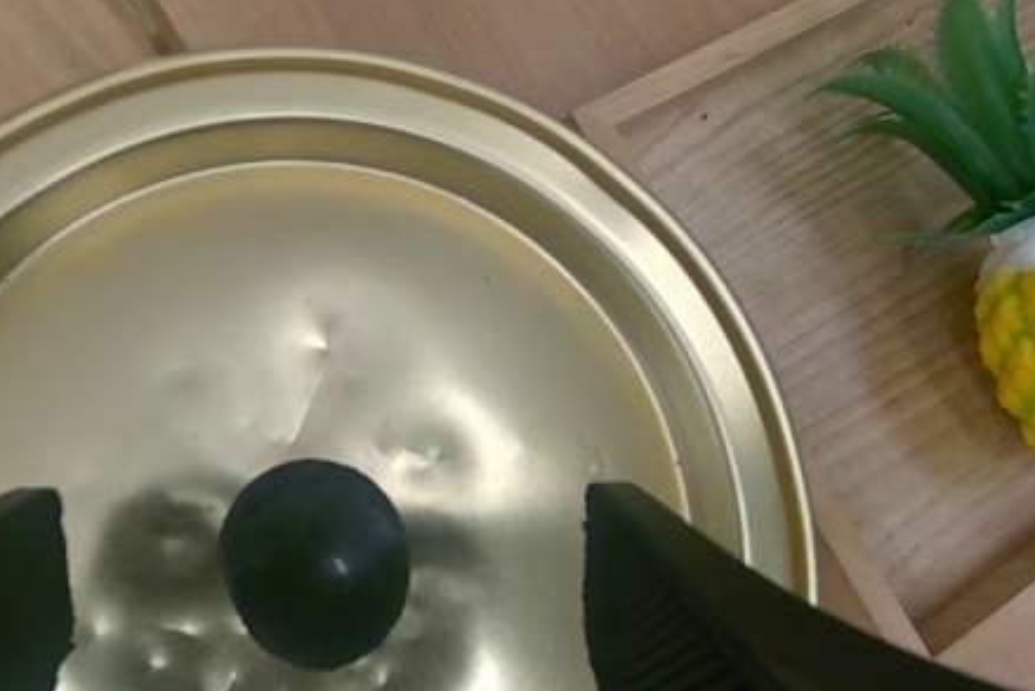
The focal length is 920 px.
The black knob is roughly 2.5cm across.
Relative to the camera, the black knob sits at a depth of 11.8cm.
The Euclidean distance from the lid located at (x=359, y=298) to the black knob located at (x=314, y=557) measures 5.1cm.
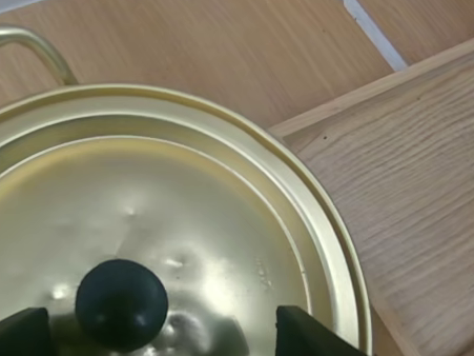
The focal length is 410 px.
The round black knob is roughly 2.5cm across.
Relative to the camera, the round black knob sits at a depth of 10.7cm.
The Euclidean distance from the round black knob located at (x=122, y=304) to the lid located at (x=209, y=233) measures 4.9cm.
